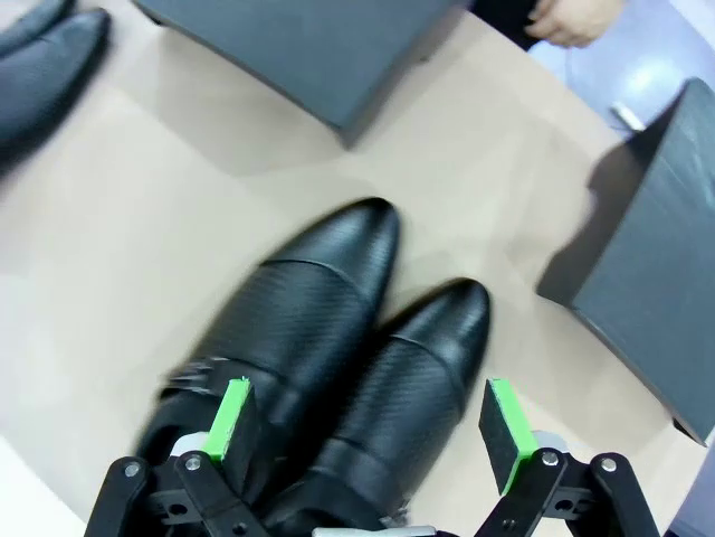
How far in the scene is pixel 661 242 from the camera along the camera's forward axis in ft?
0.737

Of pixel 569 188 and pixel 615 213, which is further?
pixel 569 188

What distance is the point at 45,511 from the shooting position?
0.221 m

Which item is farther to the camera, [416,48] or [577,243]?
[577,243]

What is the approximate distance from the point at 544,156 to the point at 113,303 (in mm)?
361

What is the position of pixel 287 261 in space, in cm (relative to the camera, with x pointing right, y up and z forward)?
(-4.2, 0.9, 23.7)

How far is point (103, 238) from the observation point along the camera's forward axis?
0.263 meters

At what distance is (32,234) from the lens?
255 millimetres

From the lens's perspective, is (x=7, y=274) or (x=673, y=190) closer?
(x=673, y=190)

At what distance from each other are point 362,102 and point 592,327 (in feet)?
0.671

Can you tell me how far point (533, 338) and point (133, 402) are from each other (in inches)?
11.73

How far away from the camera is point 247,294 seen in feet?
0.752

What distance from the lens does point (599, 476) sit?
93 mm

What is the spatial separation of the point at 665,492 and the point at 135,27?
0.682 m

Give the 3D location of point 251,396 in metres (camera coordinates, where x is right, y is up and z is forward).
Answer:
(-0.042, -0.047, 0.152)

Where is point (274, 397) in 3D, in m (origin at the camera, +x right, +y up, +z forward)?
(-0.041, -0.058, 0.188)

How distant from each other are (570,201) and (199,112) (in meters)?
0.311

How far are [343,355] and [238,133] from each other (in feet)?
0.606

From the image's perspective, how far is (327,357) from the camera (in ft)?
0.687

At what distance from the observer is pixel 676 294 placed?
0.225m

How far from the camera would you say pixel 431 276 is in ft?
0.933
